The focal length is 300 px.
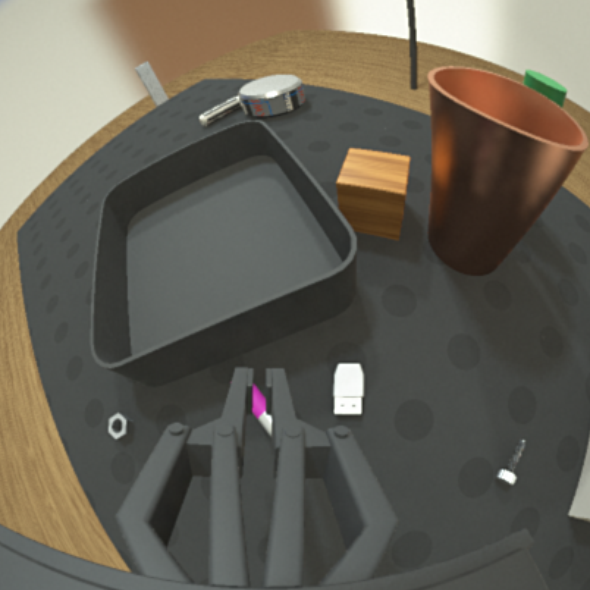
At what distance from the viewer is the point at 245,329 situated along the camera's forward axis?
0.156 metres

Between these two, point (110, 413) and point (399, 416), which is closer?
point (399, 416)

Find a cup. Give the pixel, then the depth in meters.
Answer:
(492, 165), 0.103 meters

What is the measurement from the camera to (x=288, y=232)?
0.219 m

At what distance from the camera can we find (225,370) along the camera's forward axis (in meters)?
0.175

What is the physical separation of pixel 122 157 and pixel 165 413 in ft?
1.349

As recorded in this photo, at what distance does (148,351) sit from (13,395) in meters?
1.948

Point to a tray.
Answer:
[215, 257]

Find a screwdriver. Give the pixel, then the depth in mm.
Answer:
[220, 112], 349 mm

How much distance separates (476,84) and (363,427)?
0.700 ft

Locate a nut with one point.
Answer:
(116,426)

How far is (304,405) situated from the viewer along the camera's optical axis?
0.157 meters

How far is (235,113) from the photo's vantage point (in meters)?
0.362

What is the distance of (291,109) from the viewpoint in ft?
1.069

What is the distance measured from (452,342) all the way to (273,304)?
110 mm

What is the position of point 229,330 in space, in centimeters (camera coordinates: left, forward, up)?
(3.4, 15.1, -1.9)

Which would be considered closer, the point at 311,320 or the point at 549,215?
the point at 311,320

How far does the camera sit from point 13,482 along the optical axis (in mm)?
829

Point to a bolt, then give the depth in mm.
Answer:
(507,474), 107 mm

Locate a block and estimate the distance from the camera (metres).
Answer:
(373,191), 0.174 metres

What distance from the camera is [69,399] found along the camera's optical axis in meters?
0.181

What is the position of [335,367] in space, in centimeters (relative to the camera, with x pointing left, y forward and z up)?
(-2.4, 16.5, -4.1)

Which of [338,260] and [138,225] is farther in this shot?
[138,225]
